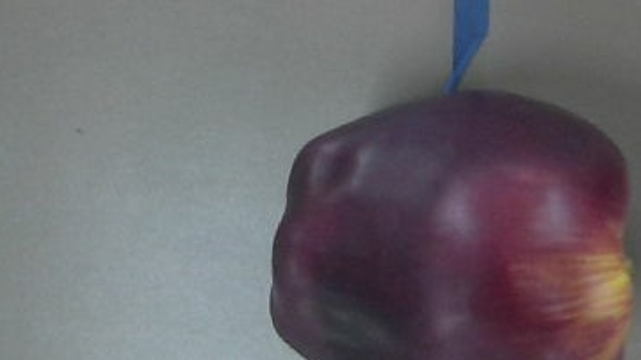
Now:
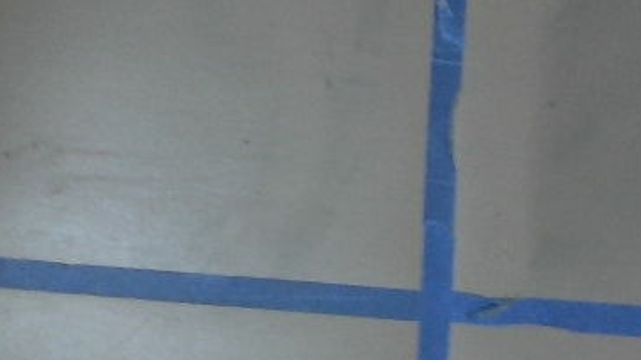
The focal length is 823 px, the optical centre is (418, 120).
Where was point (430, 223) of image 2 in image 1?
out of view
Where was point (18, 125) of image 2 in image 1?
out of view
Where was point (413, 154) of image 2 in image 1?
out of view
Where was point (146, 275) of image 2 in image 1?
out of view
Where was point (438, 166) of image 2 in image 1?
out of view
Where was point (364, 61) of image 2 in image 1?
out of view
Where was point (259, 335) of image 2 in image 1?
out of view
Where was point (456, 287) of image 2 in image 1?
out of view
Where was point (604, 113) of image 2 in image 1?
out of view
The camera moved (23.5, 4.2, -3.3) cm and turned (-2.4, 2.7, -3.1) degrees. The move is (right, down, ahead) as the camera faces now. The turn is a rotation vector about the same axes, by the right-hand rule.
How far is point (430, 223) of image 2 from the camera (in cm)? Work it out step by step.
Same point in image 1: out of view, so can't triangulate
Estimated depth ~ 26.0 cm
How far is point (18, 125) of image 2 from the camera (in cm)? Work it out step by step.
Same point in image 1: out of view, so can't triangulate
Estimated depth ~ 26.4 cm
